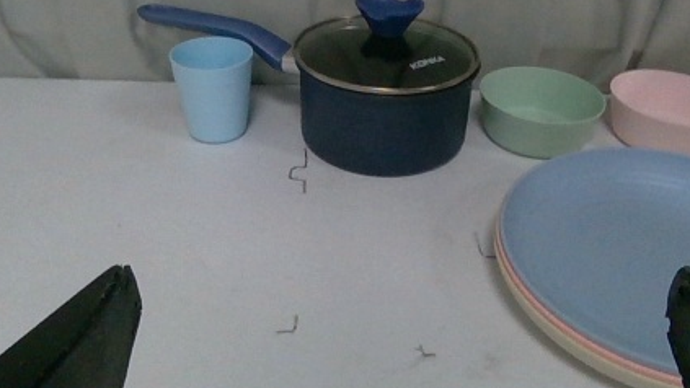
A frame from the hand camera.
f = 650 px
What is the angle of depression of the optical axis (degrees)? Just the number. 37
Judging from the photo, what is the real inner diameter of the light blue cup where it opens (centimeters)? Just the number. 6.9
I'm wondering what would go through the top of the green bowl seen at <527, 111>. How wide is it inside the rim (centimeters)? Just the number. 11.0
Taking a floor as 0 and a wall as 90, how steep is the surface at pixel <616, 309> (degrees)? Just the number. 1
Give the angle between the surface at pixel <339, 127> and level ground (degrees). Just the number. 86
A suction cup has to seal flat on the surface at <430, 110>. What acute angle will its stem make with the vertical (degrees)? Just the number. 85
